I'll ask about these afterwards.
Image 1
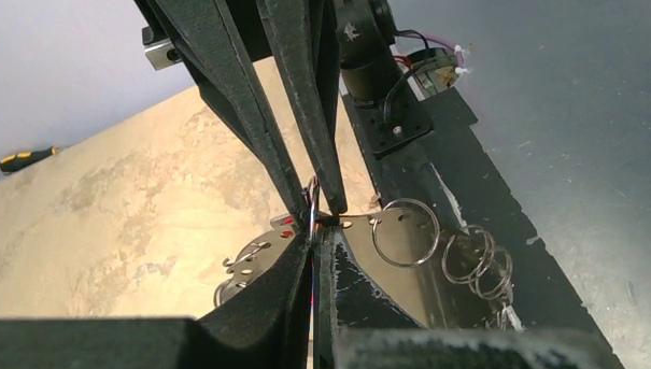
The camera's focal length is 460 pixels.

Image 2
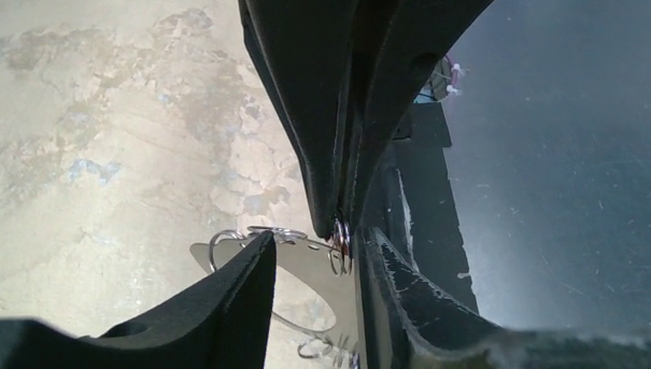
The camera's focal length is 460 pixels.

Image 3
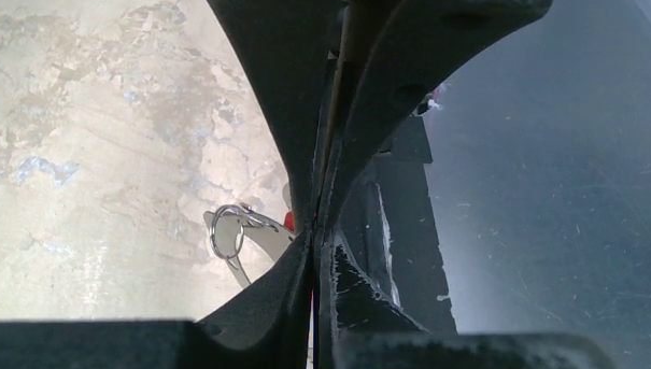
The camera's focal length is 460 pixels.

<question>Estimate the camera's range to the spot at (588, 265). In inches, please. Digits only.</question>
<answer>16.9</answer>
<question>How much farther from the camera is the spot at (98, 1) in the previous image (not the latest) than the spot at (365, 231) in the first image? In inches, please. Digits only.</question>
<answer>20.7</answer>
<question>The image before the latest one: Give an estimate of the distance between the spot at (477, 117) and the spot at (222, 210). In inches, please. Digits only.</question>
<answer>11.7</answer>
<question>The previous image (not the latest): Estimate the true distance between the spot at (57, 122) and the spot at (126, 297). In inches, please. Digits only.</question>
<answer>9.9</answer>
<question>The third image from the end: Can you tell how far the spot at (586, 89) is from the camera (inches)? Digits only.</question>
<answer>16.9</answer>
